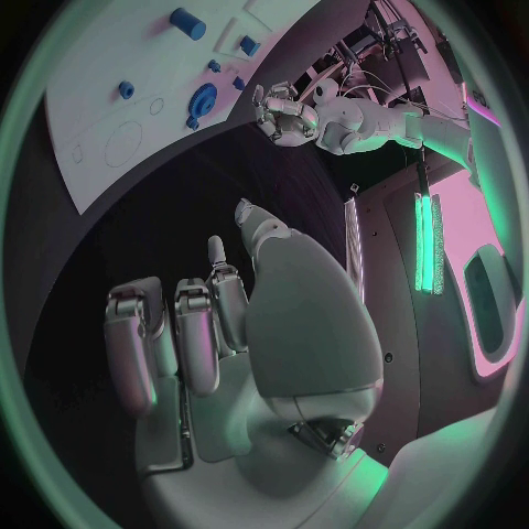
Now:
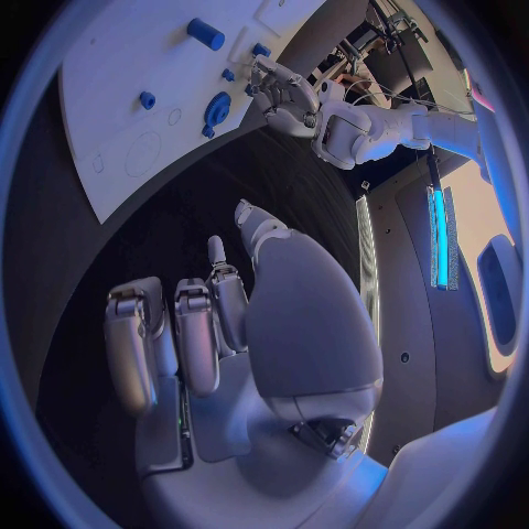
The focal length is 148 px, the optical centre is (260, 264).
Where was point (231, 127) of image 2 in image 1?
[218, 120]
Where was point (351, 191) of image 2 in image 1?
[340, 192]
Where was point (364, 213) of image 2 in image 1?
[352, 214]
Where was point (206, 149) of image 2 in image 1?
[191, 141]
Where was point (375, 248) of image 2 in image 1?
[361, 250]
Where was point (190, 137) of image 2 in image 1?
[173, 127]
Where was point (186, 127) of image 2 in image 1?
[169, 117]
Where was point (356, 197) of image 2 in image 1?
[345, 199]
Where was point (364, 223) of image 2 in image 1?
[351, 224]
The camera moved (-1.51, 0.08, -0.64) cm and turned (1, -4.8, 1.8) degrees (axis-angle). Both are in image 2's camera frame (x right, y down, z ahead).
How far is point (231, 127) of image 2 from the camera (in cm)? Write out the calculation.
In image 1: (218, 120)
Lens distortion: too large to triangulate
Estimated depth ~ 33.5 cm
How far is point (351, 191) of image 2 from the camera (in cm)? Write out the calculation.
In image 1: (340, 192)
Lens distortion: too large to triangulate
Estimated depth ~ 252.9 cm
